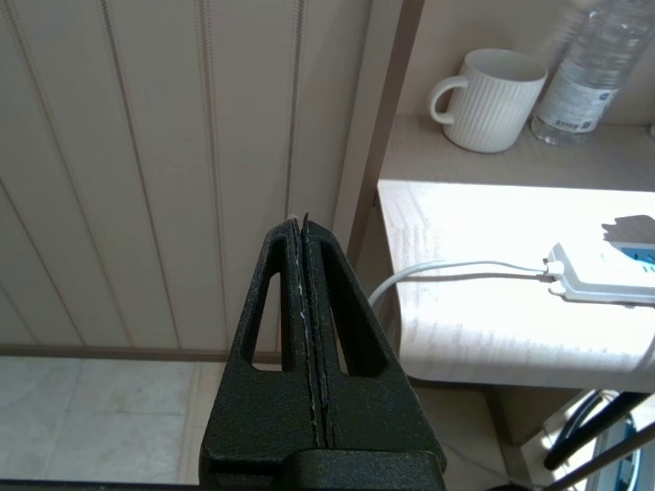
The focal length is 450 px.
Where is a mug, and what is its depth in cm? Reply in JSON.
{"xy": [485, 76], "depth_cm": 53.7}
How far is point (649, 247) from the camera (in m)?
0.439
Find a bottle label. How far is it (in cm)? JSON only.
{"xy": [573, 106], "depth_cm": 57.6}
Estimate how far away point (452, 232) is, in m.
0.493
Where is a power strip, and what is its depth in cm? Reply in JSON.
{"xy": [603, 271], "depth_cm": 42.2}
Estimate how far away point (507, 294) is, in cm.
43.6
